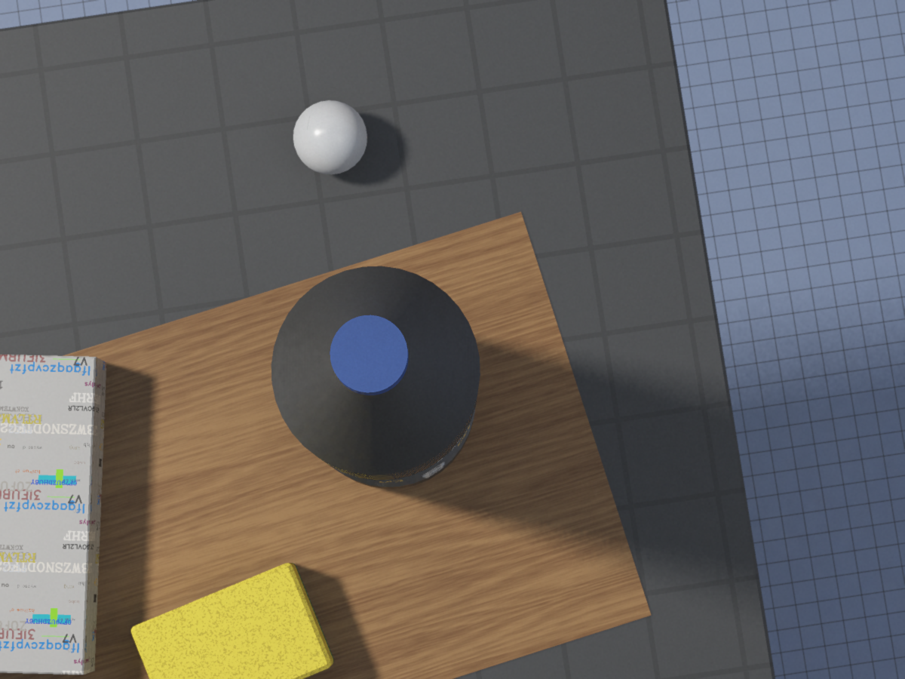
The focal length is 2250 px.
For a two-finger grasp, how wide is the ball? 3.8 centimeters
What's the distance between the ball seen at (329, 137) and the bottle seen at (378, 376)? 31.1 centimeters
